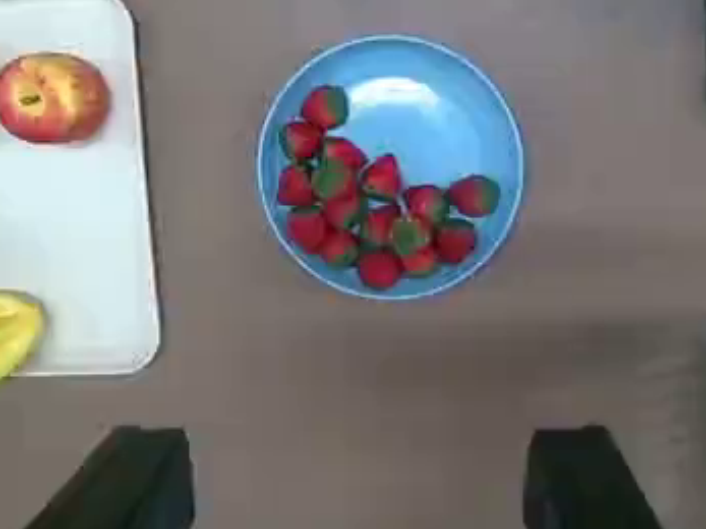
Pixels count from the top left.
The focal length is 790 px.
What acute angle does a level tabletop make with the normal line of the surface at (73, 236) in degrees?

about 90°

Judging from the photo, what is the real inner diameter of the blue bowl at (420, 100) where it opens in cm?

about 19 centimetres

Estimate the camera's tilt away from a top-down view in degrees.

about 15°

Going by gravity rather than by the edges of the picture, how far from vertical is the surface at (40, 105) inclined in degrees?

about 83°

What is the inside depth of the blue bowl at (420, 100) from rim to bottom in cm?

about 2 centimetres

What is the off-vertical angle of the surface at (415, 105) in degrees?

about 90°

